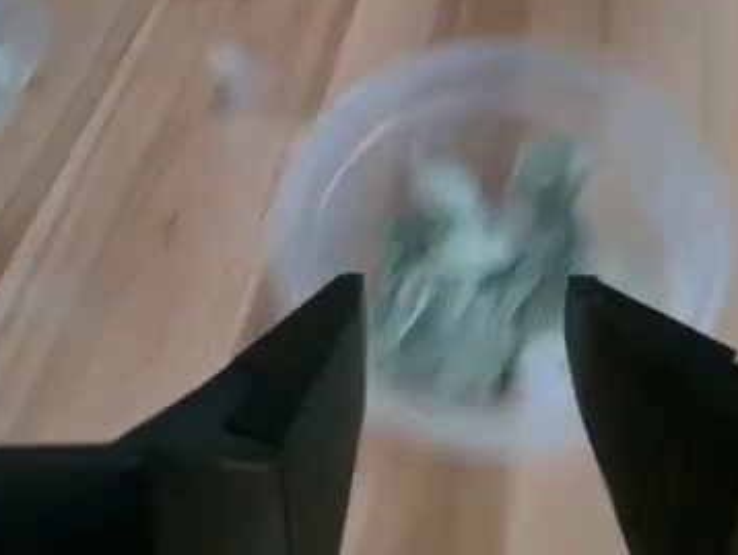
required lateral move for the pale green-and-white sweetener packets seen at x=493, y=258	right
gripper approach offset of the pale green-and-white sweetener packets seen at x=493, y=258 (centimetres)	8
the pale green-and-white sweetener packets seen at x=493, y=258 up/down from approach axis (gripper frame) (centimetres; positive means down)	3
